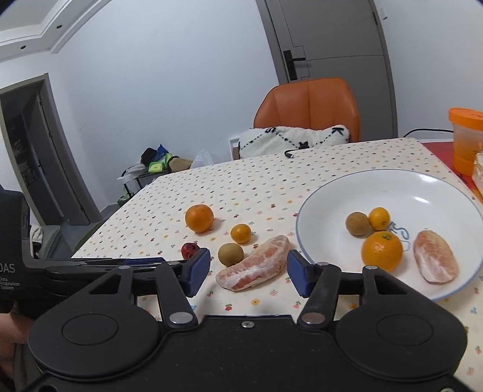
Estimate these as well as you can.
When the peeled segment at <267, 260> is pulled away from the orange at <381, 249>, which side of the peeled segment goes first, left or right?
Left
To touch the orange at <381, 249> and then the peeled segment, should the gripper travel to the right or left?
Left
